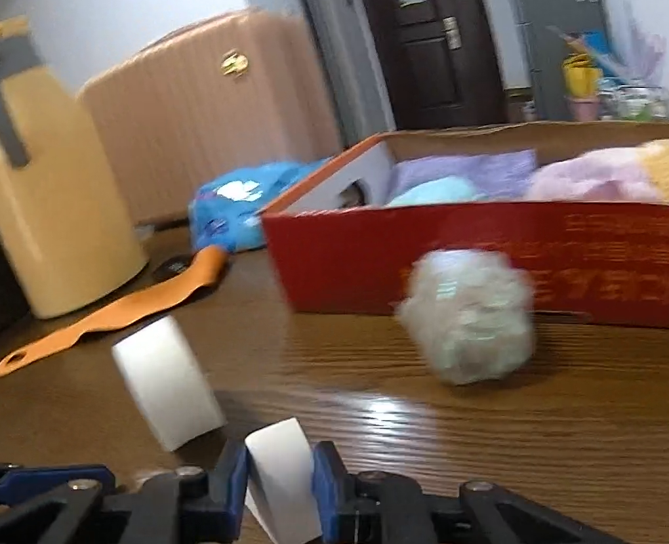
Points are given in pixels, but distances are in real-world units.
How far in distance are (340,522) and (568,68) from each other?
9.227 ft

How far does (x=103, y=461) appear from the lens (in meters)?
0.222

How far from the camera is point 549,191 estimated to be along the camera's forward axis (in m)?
0.319

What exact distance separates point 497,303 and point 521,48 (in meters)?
4.582

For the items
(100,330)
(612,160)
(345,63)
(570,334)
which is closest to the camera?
(570,334)

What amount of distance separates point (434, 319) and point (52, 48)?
3843mm

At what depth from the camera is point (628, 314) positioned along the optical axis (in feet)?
0.727

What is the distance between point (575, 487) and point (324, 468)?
10.5 centimetres

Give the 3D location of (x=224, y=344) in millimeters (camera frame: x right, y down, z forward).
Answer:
(-70, 46, 306)

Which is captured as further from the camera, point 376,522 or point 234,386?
point 234,386

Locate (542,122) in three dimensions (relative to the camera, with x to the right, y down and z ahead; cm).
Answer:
(18.8, -13.8, 39.9)

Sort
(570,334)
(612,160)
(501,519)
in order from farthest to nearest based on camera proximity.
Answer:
1. (612,160)
2. (570,334)
3. (501,519)

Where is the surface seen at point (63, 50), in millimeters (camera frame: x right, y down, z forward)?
(-1897, -1699, 2909)

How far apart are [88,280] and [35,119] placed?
0.167 m

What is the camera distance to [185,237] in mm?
560

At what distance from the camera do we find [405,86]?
4.477 metres

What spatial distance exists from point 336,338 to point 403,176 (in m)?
0.207

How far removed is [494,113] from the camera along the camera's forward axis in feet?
14.125

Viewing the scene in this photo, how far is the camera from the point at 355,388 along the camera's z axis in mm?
236

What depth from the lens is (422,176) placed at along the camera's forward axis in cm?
41.8

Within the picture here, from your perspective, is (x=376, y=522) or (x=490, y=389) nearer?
(x=376, y=522)

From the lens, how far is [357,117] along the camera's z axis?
12.872 feet

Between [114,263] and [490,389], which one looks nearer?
[490,389]
